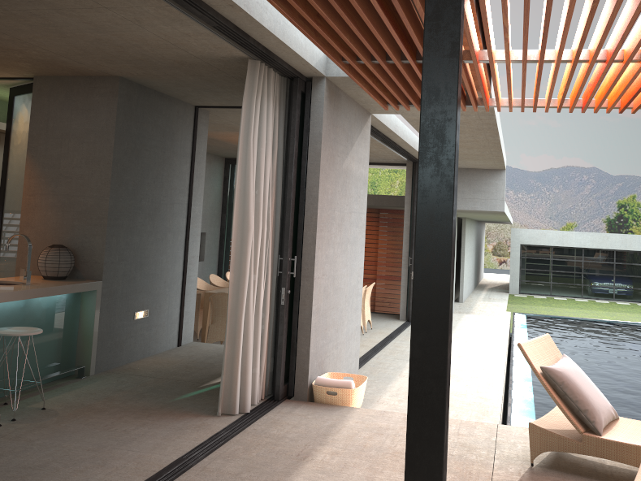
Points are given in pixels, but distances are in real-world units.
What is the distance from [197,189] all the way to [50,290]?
298cm

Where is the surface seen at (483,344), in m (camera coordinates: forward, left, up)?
(12.33, -2.76, -1.75)

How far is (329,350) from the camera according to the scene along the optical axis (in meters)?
7.36

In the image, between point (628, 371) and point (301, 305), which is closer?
point (301, 305)

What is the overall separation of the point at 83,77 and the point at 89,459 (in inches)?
158

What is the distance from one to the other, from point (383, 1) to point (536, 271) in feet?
93.0

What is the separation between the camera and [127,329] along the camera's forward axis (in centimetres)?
778

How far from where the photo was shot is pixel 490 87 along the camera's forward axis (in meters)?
6.67

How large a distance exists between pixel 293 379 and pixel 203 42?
10.2 ft

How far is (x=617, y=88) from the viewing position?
584 cm

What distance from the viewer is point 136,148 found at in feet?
24.9

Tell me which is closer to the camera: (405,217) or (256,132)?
(256,132)

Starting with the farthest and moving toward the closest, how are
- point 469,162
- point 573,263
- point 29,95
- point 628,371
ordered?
point 573,263 → point 469,162 → point 628,371 → point 29,95

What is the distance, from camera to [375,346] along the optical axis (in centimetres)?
1151

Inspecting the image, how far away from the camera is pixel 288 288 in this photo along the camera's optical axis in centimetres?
661

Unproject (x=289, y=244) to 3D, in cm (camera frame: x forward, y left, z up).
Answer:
(655, 28, -4)

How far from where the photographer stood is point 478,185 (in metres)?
15.7

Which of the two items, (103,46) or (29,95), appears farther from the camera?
(29,95)

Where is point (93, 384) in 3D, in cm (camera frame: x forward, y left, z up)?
(683, 208, -130)

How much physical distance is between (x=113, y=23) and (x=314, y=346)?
3.39 meters

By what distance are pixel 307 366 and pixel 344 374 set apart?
0.70 metres

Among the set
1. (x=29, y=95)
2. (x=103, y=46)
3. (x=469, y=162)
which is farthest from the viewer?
(x=469, y=162)

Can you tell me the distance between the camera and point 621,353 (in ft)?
39.9
